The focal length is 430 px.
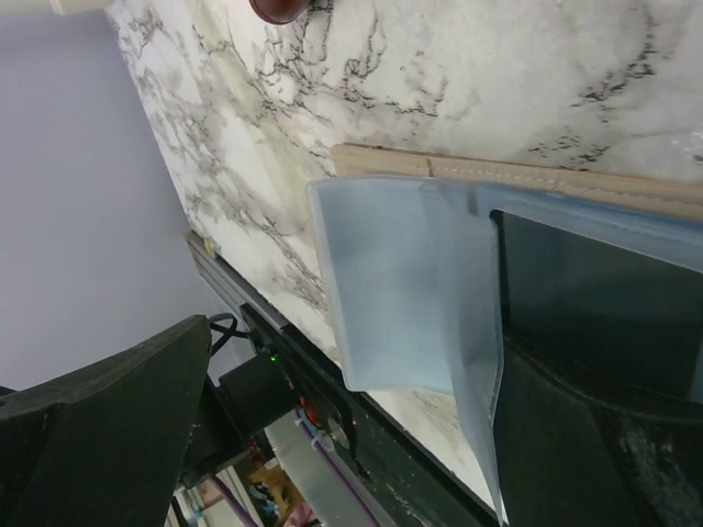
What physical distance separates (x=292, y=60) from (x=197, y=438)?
0.286 meters

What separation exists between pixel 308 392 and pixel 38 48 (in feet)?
1.456

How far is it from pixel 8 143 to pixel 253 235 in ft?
1.080

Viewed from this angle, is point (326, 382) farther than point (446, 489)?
Yes

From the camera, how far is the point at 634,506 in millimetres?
63

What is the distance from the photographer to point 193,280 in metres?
0.634

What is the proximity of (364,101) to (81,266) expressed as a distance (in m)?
0.523

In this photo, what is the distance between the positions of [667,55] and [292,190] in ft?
0.611

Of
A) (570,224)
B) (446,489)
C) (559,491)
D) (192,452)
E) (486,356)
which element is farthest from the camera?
(192,452)

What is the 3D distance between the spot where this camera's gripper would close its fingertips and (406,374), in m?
0.054

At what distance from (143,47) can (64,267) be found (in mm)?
309

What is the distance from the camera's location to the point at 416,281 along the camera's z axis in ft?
0.531

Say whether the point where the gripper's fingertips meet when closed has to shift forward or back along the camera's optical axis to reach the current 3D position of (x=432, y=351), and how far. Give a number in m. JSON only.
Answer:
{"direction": "forward", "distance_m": 0.025}

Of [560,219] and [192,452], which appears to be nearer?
[560,219]

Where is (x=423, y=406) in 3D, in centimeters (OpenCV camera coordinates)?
(3.6, 7.4, 22.6)

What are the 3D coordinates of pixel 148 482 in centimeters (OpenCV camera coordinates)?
(-4.8, 5.1, 10.1)

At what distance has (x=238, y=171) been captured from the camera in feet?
0.985

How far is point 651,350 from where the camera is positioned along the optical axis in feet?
0.320

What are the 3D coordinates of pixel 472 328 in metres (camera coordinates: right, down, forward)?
(0.037, 0.020, 0.136)

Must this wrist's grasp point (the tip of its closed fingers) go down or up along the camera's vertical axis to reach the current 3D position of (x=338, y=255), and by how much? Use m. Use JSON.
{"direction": "up", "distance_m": 0.024}

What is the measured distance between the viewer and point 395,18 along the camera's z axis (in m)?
0.124

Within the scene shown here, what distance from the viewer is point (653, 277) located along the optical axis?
0.298 ft

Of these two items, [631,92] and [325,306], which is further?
[325,306]

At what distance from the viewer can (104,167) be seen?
20.19 inches

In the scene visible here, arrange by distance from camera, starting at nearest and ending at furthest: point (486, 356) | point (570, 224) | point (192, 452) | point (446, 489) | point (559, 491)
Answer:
1. point (559, 491)
2. point (570, 224)
3. point (486, 356)
4. point (446, 489)
5. point (192, 452)

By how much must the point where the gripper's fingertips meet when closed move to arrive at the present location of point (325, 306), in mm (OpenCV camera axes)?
(-12, 7, 128)

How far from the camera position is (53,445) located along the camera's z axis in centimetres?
6.9
